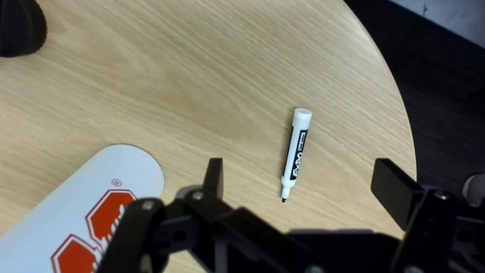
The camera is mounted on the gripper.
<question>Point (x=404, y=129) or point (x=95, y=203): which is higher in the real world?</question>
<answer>point (x=95, y=203)</answer>
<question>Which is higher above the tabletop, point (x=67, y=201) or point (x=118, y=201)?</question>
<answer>point (x=67, y=201)</answer>
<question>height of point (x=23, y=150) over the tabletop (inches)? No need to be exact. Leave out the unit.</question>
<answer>0</answer>
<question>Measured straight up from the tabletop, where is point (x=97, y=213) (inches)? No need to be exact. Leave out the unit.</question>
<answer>4</answer>
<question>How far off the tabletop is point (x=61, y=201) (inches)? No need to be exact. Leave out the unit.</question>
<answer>4</answer>
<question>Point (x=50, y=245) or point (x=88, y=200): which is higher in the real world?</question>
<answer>point (x=50, y=245)</answer>
